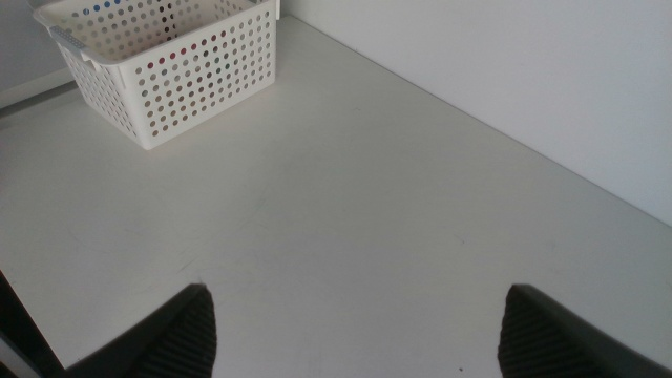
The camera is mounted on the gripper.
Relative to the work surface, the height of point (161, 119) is 47 millimetres.
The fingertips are 320 millimetres off the work surface.
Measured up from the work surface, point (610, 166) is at 38 millimetres.
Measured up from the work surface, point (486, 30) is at 139 millimetres.
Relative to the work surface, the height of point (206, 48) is 121 millimetres.
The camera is 427 millimetres above the work surface.
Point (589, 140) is 58 millimetres above the work surface.
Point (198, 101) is 46 millimetres above the work surface.
